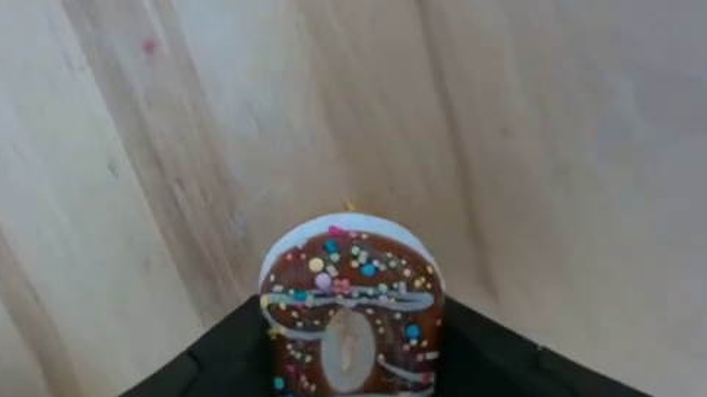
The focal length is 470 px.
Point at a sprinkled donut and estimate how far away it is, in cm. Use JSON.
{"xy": [349, 291], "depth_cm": 8.5}
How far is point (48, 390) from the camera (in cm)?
12.6
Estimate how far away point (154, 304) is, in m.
0.117
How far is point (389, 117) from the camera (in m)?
0.103
